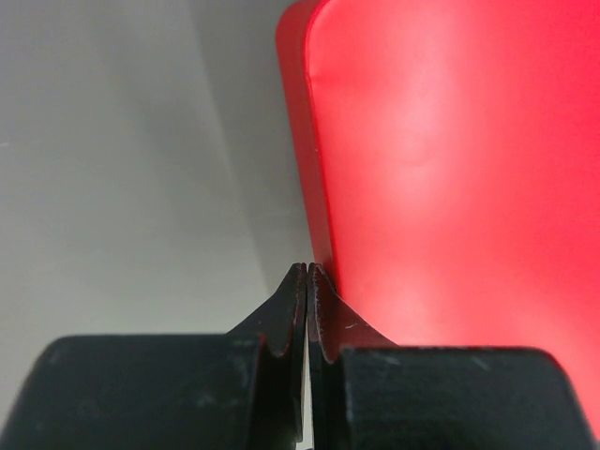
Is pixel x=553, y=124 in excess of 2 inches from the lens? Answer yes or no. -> yes
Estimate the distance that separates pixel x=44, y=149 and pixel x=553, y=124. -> Estimated: 20 centimeters.
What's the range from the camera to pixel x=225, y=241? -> Depth: 16 centimeters.
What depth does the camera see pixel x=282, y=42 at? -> It's roughly 13 centimeters from the lens.
